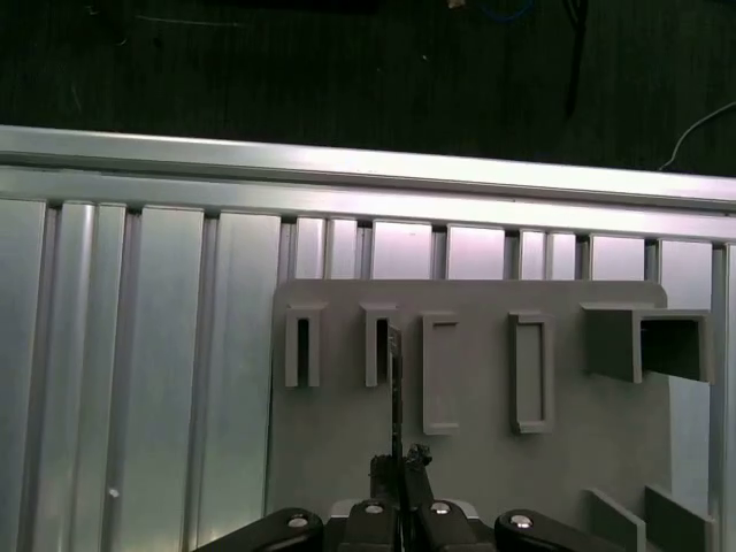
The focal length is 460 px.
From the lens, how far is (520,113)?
1.082m

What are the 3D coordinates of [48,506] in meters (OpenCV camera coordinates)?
(-0.157, 0.111, 0.222)

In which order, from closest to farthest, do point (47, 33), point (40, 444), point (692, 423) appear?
point (40, 444)
point (692, 423)
point (47, 33)

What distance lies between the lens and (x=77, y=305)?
0.226 m

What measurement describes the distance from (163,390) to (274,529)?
148 millimetres

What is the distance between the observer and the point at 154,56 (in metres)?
1.033

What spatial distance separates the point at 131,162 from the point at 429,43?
1.021 m

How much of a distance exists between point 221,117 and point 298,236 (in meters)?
0.924

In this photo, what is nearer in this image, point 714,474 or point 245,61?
point 714,474

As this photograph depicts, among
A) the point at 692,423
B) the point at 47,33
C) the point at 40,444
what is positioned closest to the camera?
the point at 40,444

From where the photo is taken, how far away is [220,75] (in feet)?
3.406

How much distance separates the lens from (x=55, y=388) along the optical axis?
8.81 inches

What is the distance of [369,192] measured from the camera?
0.240 metres

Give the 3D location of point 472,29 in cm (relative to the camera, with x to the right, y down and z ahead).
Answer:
(25.3, -60.7, 108.4)

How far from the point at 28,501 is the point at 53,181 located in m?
0.160

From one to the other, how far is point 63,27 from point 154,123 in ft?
0.993

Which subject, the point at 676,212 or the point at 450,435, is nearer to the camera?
the point at 450,435

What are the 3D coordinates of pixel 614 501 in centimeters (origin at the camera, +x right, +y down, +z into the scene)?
(12.9, 11.4, 23.4)

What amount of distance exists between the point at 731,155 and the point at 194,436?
4.621ft

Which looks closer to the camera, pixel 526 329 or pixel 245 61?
pixel 526 329

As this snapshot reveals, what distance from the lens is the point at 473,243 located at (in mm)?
241

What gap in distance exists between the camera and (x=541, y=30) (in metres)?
1.100

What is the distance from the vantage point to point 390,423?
0.749 ft
